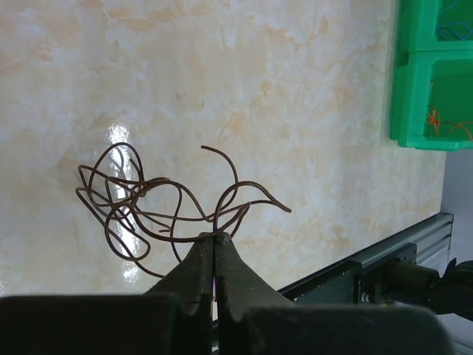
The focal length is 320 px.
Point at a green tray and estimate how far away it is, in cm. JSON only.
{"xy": [417, 92], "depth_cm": 41.5}
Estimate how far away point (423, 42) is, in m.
0.40
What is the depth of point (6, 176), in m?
0.18
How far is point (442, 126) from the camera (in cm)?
52.0
